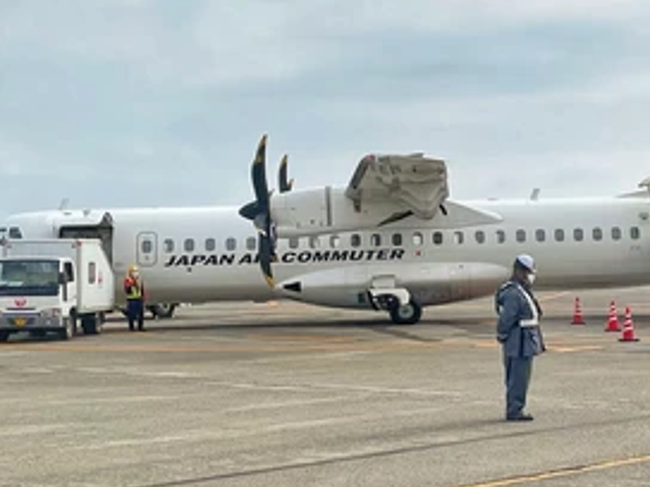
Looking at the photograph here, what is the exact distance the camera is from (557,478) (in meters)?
10.5

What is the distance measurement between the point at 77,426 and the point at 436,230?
1972 cm

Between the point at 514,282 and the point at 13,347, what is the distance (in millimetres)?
16611

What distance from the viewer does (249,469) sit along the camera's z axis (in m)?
11.3

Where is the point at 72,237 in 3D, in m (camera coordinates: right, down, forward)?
(-6.44, -0.15, 34.56)

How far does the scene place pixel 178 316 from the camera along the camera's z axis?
42947mm

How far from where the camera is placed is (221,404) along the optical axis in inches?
642

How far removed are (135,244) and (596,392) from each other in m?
19.8

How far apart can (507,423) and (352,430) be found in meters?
1.67

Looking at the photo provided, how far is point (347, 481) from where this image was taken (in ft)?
34.6

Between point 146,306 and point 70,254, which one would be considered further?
point 146,306

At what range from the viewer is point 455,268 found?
3298cm

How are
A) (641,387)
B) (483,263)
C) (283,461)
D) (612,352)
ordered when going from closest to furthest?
(283,461), (641,387), (612,352), (483,263)

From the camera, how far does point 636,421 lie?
44.8 feet

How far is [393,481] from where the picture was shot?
10486 mm

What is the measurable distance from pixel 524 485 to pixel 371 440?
280cm

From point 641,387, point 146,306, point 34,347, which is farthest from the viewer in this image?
point 146,306

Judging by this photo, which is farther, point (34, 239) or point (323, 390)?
point (34, 239)

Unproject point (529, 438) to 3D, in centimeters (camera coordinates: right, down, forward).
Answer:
(198, 189, 1275)

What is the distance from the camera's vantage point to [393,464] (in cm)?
1130

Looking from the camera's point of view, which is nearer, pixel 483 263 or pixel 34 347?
pixel 34 347

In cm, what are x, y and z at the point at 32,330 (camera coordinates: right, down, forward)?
(-663, 198, 3075)

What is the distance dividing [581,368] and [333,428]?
284 inches
